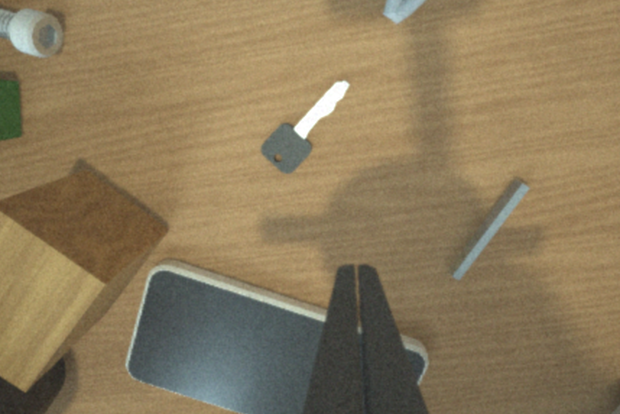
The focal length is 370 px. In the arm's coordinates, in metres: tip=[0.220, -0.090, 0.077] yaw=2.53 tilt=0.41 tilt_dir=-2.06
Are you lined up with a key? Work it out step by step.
Key: pixel (295, 138)
Where the gripper would land: (354, 189)
Error right in the image ≈ -0.028 m
Error up in the image ≈ 0.024 m
Image right, in the arm's axes = (cos(yaw), sin(yaw)) = (cos(2.53), sin(2.53)) = (-0.819, 0.574)
Image up, in the arm's axes = (-sin(yaw), cos(yaw)) = (-0.574, -0.819)
Move = error right × image right + error up × image up = -0.028 × (-0.819, 0.574) + 0.024 × (-0.574, -0.819) = (0.009, -0.036) m
New position = tip + move = (0.220, -0.090) + (0.009, -0.036) = (0.229, -0.126) m
Distance to move = √(0.009² + (-0.036)²) = 0.037 m
Lined up (within 0.02 m)? 0.037 ≥ 0.02, so no
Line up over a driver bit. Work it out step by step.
Driver bit: pixel (487, 229)
Where the gripper would land: (354, 189)
Error right in the image ≈ 0.063 m
Error up in the image ≈ -0.015 m
Image right, in the arm's axes = (cos(yaw), sin(yaw)) = (cos(2.53), sin(2.53)) = (-0.819, 0.574)
Image up, in the arm's axes = (-sin(yaw), cos(yaw)) = (-0.574, -0.819)
Move = error right × image right + error up × image up = 0.063 × (-0.819, 0.574) + (-0.015) × (-0.574, -0.819) = (-0.043, 0.048) m
New position = tip + move = (0.220, -0.090) + (-0.043, 0.048) = (0.177, -0.042) m
Distance to move = √((-0.043)² + 0.048²) = 0.064 m
Already lined up (within 0.02 m)? 0.064 ≥ 0.02, so no
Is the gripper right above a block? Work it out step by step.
Block: pixel (41, 274)
Where the gripper would land: (354, 189)
Error right in the image ≈ -0.115 m
Error up in the image ≈ -0.022 m
Image right, in the arm's axes = (cos(yaw), sin(yaw)) = (cos(2.53), sin(2.53)) = (-0.819, 0.574)
Image up, in the arm's axes = (-sin(yaw), cos(yaw)) = (-0.574, -0.819)
Move = error right × image right + error up × image up = -0.115 × (-0.819, 0.574) + (-0.022) × (-0.574, -0.819) = (0.107, -0.048) m
New position = tip + move = (0.220, -0.090) + (0.107, -0.048) = (0.327, -0.138) m
Distance to move = √(0.107² + (-0.048)²) = 0.117 m
Lined up (within 0.02 m)? 0.117 ≥ 0.02, so no
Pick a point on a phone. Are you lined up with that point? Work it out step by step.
Phone: pixel (231, 343)
Where the gripper would land: (354, 189)
Error right in the image ≈ -0.059 m
Error up in the image ≈ -0.082 m
Image right, in the arm's axes = (cos(yaw), sin(yaw)) = (cos(2.53), sin(2.53)) = (-0.819, 0.574)
Image up, in the arm's axes = (-sin(yaw), cos(yaw)) = (-0.574, -0.819)
Move = error right × image right + error up × image up = -0.059 × (-0.819, 0.574) + (-0.082) × (-0.574, -0.819) = (0.095, 0.033) m
New position = tip + move = (0.220, -0.090) + (0.095, 0.033) = (0.315, -0.057) m
Distance to move = √(0.095² + 0.033²) = 0.101 m
Lined up (within 0.02 m)? 0.101 ≥ 0.02, so no
